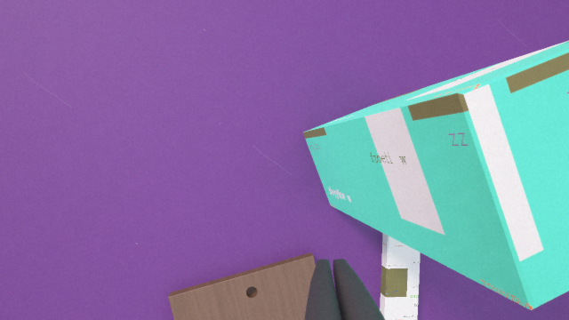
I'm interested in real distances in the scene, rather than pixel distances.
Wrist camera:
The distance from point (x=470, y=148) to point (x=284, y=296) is 8 in.
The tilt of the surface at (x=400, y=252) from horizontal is 0 degrees.
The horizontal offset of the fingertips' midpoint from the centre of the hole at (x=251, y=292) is 3 in.
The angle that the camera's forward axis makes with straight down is 9 degrees.
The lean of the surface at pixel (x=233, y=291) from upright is 90 degrees.
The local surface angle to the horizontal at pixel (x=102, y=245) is 0 degrees.
